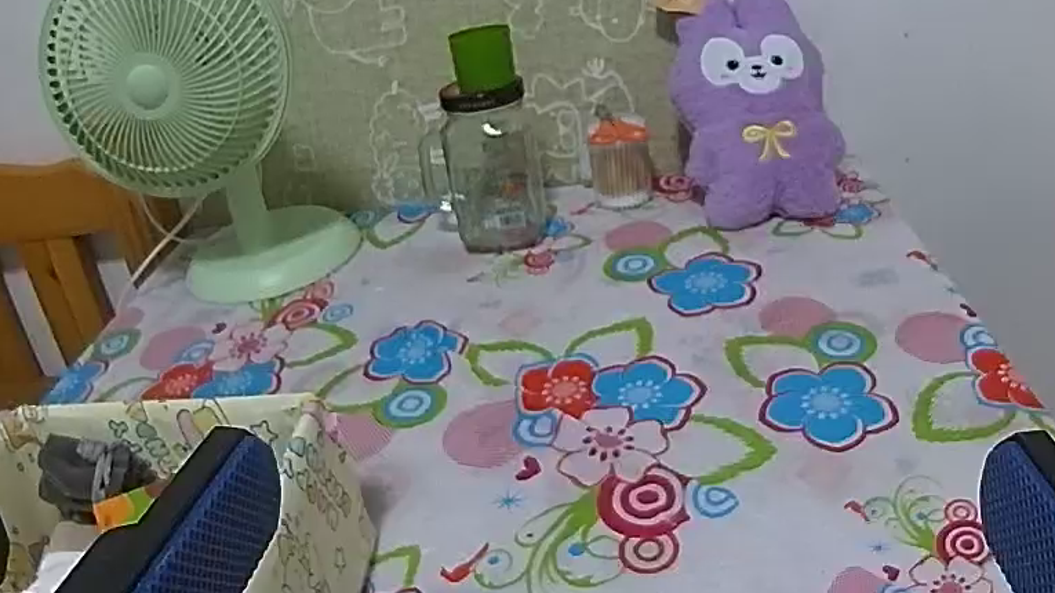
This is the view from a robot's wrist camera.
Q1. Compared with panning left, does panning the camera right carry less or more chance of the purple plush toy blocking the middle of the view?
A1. More.

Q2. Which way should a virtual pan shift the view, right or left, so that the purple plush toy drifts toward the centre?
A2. Right.

